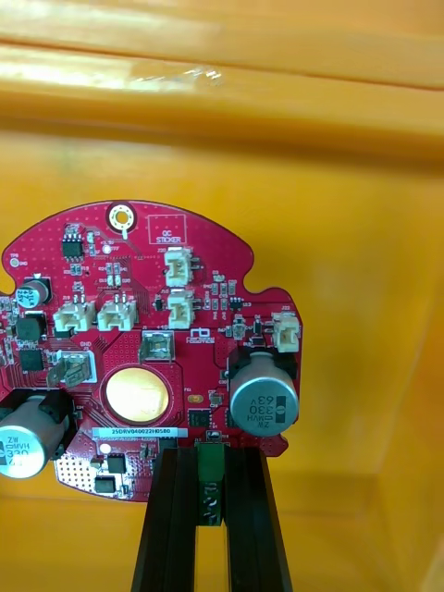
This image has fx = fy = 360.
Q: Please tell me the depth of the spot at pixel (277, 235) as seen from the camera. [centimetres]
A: 20.5 centimetres
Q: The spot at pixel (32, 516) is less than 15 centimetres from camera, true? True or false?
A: false
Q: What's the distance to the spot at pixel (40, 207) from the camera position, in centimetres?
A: 19.6 centimetres
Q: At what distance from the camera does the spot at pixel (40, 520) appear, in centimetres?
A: 26.1 centimetres
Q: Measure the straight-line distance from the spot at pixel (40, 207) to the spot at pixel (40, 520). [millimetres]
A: 225 millimetres
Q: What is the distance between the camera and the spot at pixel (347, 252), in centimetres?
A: 20.9 centimetres
